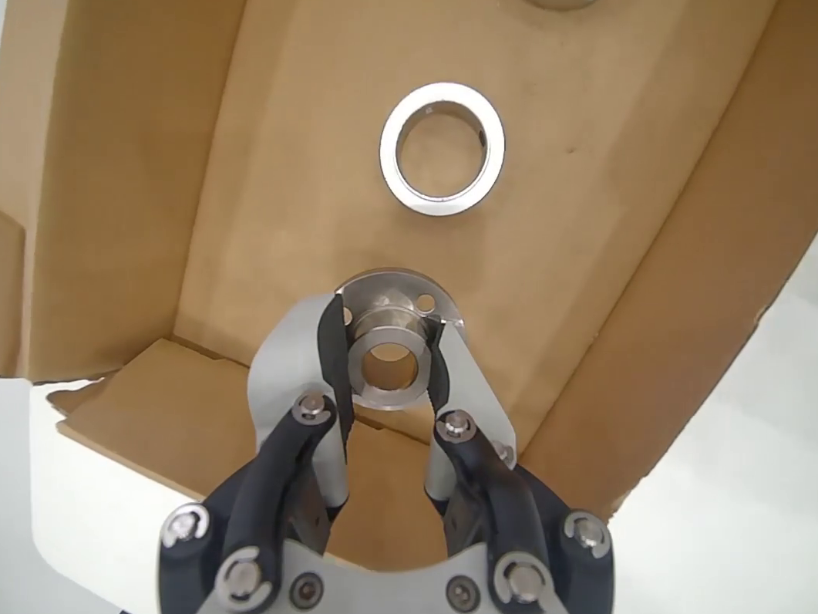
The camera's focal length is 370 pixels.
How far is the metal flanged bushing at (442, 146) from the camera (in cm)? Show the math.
Physical span ≈ 4.9 cm
Opposite edges: (442, 82), (442, 215)
Apparent span = 215 − 82 = 133 px
Depth = focal length × physical span ÷ apparent span = 370 × 4.9 ÷ 133 = 13.6 cm
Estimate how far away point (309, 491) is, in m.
0.082
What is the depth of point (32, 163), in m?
0.124
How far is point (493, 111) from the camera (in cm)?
13.7
